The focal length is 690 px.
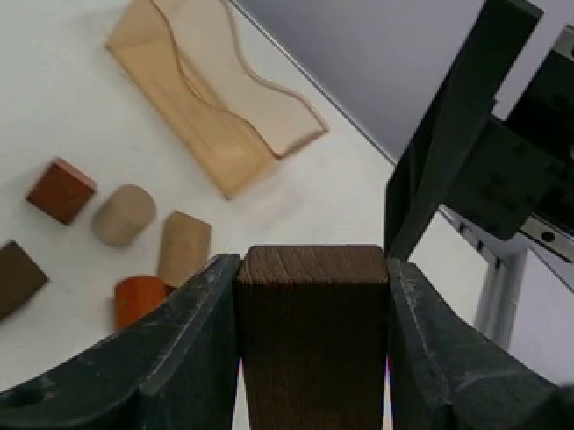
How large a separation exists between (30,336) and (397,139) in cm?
48.4

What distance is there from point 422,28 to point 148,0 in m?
0.310

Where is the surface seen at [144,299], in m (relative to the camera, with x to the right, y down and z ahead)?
(-0.081, 0.048, 0.403)

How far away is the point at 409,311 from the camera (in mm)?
109

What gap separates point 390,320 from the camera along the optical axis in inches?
4.99

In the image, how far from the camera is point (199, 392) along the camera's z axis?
103mm

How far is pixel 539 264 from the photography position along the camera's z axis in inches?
30.81

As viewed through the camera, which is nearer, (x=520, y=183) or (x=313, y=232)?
(x=520, y=183)

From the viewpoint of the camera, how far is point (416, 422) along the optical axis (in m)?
0.084

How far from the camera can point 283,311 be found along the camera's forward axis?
135 millimetres

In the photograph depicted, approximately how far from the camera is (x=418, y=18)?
0.684 m

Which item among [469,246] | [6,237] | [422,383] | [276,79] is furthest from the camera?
[469,246]

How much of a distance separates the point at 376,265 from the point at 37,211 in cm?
33.0

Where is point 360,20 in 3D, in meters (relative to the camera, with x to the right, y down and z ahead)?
(0.077, -0.202, 0.706)

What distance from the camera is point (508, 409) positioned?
66mm

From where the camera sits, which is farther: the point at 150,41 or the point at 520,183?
the point at 150,41

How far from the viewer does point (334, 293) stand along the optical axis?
0.132 m

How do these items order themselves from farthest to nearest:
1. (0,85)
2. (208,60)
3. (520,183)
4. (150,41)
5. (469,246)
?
(469,246)
(208,60)
(150,41)
(0,85)
(520,183)

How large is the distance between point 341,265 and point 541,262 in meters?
0.713

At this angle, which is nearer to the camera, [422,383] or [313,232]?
[422,383]

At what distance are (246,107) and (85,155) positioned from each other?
0.118 meters

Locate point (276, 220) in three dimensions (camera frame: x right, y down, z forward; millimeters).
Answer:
(-7, 4, 551)

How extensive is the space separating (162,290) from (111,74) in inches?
7.50
